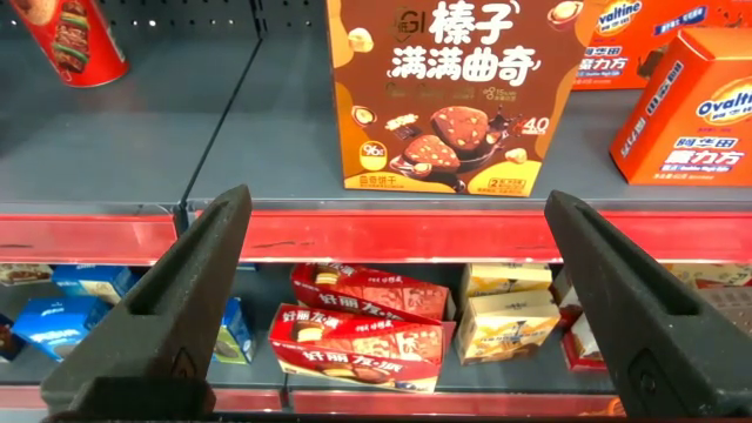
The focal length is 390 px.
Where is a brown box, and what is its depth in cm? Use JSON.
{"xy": [510, 321], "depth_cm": 52.3}
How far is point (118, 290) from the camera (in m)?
0.572
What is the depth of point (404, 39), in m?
0.195
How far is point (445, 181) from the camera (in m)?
0.269
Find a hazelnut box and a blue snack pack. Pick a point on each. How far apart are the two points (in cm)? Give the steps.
Hazelnut box: pixel (455, 68), depth ≈ 20.6 cm
Blue snack pack: pixel (55, 322), depth ≈ 52.7 cm
Gap in the image plane ≈ 53.3 cm
Depth gap = 52.7 - 20.6 = 32.1 cm
Straight-line distance = √(gap in the image plane² + depth gap²) = √(53.3² + 32.1²) = 62.2 cm
